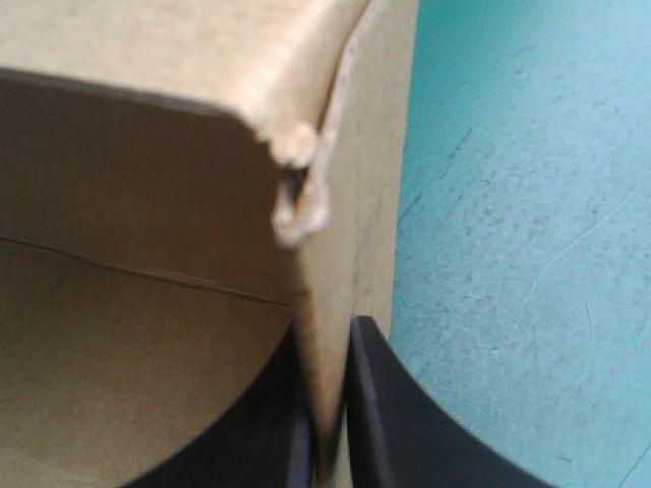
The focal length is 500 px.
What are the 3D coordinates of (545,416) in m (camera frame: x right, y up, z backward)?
(0.095, -0.084, -0.217)

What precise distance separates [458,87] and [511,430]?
0.200 meters

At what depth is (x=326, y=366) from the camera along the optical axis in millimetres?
85

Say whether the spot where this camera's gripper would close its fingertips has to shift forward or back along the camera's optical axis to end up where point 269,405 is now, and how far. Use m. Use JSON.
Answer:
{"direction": "back", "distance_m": 0.042}

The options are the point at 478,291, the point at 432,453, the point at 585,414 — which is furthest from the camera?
the point at 478,291

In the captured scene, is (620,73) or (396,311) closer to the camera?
(396,311)

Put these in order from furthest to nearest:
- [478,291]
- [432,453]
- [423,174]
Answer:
1. [423,174]
2. [478,291]
3. [432,453]

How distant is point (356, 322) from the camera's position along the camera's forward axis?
0.113m

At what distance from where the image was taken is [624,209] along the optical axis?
259 mm

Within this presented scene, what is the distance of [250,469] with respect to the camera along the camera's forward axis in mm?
62

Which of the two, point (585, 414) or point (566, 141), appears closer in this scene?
point (585, 414)

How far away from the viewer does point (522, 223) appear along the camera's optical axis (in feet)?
0.865

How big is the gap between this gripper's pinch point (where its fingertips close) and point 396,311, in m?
0.132

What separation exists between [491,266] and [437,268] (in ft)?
0.087

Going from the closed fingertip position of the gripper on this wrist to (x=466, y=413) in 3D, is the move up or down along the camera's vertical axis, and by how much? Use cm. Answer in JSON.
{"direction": "down", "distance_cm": 5.2}

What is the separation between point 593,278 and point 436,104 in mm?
135

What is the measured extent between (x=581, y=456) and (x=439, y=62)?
23.6cm

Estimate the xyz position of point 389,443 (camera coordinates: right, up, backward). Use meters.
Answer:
(0.009, -0.031, -0.069)

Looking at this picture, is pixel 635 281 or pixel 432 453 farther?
pixel 635 281

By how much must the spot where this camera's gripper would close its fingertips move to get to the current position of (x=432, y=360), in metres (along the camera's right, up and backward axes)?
(0.049, -0.033, -0.113)

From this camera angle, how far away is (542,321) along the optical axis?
9.33 inches

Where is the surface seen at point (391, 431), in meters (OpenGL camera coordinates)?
(0.010, -0.030, -0.073)

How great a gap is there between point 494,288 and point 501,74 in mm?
145

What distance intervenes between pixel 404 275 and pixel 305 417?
0.186 metres

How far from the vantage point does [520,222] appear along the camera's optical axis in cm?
26.4

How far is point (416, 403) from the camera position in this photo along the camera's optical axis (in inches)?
3.22

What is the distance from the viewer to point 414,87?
0.322m
